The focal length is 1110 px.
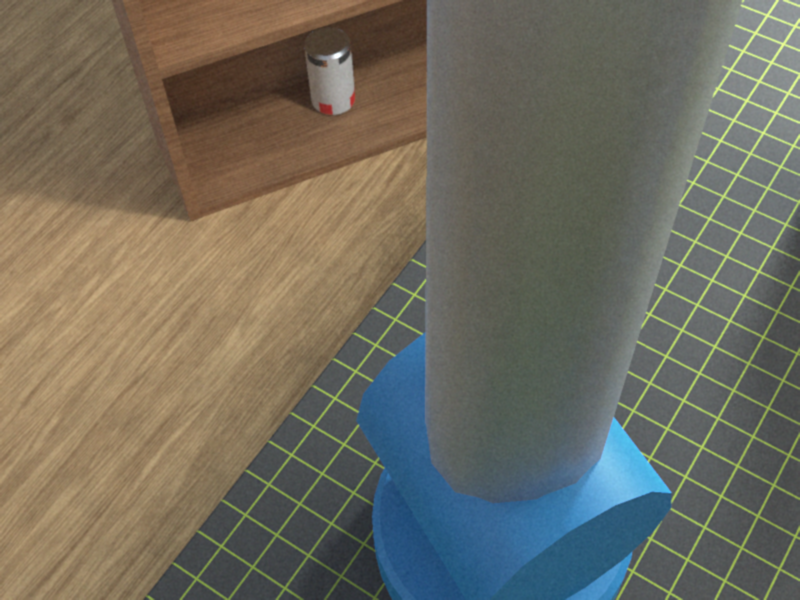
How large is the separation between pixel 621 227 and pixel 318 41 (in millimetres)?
1335

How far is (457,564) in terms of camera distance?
0.49 m

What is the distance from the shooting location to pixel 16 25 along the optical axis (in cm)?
182.9

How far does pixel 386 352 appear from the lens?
0.68 metres

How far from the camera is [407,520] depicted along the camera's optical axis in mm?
585

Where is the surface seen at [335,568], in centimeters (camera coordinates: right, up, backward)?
(-3.5, -14.7, -60.8)

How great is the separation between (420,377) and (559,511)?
0.09 m

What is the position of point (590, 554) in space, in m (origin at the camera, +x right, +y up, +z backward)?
(0.087, -0.116, -0.507)

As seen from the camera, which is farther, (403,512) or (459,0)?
(403,512)

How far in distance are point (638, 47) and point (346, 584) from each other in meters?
0.42

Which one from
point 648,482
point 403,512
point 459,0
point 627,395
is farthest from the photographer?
point 627,395

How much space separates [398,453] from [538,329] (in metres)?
0.17

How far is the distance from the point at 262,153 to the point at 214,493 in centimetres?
53.1

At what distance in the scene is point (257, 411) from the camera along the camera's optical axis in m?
1.43

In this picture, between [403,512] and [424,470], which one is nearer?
[424,470]

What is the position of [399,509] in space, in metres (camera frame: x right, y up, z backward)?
(0.000, -0.111, -0.588)

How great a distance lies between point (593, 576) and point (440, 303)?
0.22 meters

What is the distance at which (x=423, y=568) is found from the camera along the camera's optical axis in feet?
1.87

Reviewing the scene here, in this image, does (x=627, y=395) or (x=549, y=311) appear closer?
(x=549, y=311)

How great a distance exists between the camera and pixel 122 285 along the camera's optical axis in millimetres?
1539

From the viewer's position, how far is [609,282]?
0.34 metres

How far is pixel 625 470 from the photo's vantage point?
1.584ft

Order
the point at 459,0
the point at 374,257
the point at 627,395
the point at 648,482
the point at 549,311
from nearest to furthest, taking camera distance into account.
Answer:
the point at 459,0, the point at 549,311, the point at 648,482, the point at 627,395, the point at 374,257
